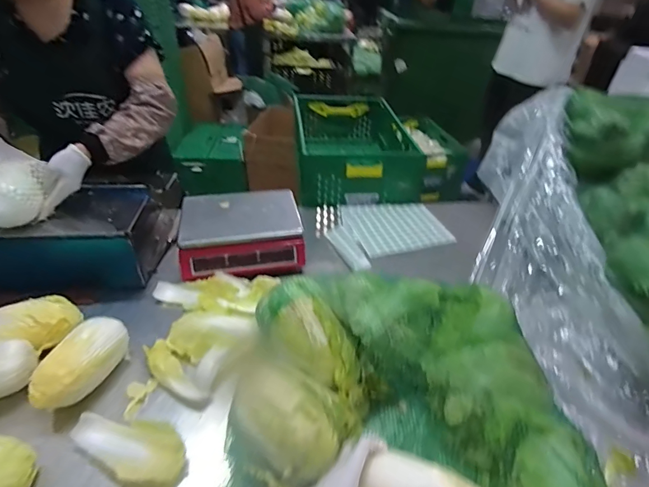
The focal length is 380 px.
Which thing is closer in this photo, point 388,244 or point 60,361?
point 60,361

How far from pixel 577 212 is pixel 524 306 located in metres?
0.256

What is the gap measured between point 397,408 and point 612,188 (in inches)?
30.79

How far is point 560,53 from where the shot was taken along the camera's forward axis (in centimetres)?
161.8

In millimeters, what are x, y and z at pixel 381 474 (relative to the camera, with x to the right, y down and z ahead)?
(78, 310, 510)

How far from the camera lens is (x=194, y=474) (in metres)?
0.637

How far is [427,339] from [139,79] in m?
0.916

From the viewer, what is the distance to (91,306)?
2.926ft

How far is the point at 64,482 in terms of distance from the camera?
624 mm

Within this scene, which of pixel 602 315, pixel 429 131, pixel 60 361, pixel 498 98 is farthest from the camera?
pixel 429 131

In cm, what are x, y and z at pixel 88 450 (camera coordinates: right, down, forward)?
(-36.3, 32.3, 64.2)

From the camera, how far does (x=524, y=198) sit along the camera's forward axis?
2.995 ft

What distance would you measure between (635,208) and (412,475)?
730mm

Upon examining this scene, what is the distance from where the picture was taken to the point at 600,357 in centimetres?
75.0

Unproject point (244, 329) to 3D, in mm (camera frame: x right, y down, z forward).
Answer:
(-155, 173, 790)

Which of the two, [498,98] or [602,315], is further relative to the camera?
[498,98]

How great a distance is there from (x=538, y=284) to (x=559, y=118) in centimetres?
45.7

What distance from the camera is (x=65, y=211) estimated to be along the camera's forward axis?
93.6 cm

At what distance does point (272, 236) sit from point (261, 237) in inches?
1.09

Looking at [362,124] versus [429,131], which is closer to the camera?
[362,124]

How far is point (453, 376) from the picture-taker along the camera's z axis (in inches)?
25.78

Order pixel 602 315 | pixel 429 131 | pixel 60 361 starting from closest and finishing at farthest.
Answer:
pixel 60 361 < pixel 602 315 < pixel 429 131

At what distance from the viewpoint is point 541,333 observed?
2.628 feet
